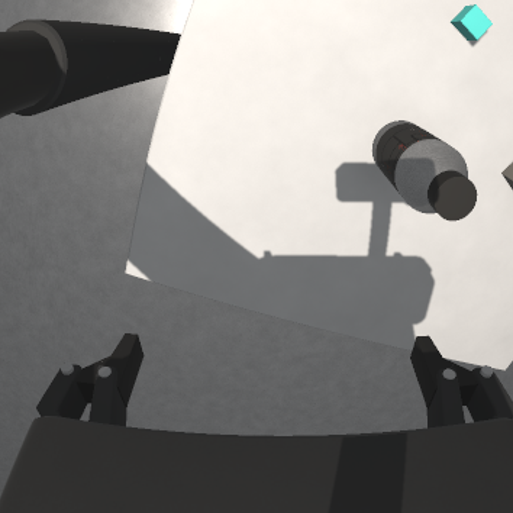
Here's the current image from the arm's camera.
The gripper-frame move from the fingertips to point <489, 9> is 18.8 centimeters right, 14.5 centimeters up and 24.4 centimeters forward.
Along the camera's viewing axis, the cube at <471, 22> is 27.1 centimeters out.
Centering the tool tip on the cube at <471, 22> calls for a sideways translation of 16.0 centimeters right.
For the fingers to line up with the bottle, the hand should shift 9.6 centimeters right.
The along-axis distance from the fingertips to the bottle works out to 13.3 centimeters.
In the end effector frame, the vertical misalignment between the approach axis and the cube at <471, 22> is 12.8 centimeters up.
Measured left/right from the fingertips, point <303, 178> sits 2.2 centimeters right.
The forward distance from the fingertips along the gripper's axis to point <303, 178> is 23.4 centimeters.
